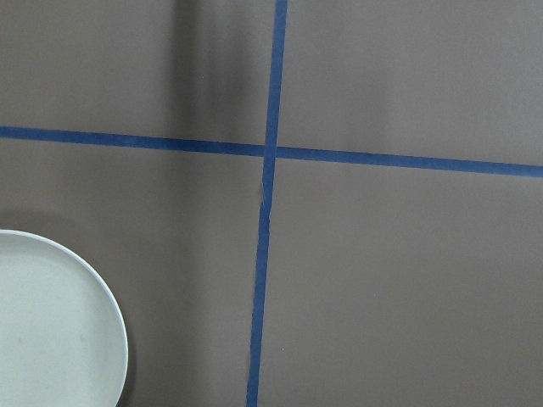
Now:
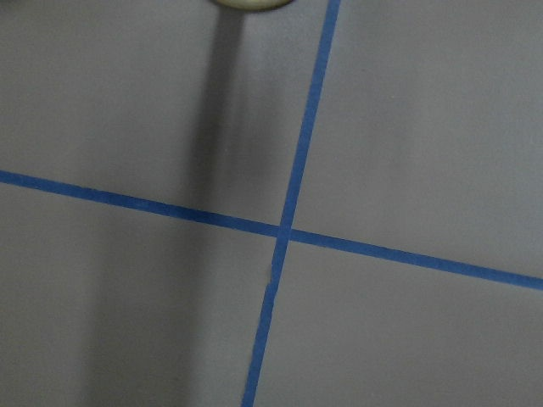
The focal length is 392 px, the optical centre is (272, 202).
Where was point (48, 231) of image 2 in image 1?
[44, 179]
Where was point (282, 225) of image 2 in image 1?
[267, 144]
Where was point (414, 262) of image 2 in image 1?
[398, 163]
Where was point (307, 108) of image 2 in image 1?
[276, 27]
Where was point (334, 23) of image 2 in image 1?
out of view
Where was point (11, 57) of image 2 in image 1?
out of view
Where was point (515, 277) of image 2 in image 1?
[496, 165]
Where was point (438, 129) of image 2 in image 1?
[405, 31]
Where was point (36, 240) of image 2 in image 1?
[34, 189]
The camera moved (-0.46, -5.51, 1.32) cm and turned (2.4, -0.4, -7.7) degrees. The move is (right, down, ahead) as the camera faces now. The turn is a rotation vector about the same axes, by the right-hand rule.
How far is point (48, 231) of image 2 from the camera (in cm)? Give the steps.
In image 1: (44, 179)
Lens distortion: small
Corrected for the turn = (44, 179) rotated by (-2.4, 0.4, 7.7) degrees = (52, 166)
Disparity in y = 166 - 231 = -65 px
Pixels from centre = 166 - 202 = -36 px
Depth = (focal length * move down - pixels from centre * move ahead) / disparity = (392 * (-5.51) - (-36) * 1.32) / (-65) = (-2159.92 - (-47.52)) / (-65) = -2112.4 / (-65) = 32.5 cm
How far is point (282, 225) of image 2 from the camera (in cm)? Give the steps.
In image 1: (267, 144)
Lens distortion: small
Corrected for the turn = (267, 144) rotated by (-2.4, 0.4, 7.7) degrees = (276, 161)
Disparity in y = 161 - 225 = -64 px
Pixels from centre = 161 - 202 = -41 px
Depth = (focal length * move down - pixels from centre * move ahead) / disparity = (392 * (-5.51) - (-41) * 1.32) / (-64) = (-2159.92 - (-54.12)) / (-64) = -2105.8 / (-64) = 32.9 cm
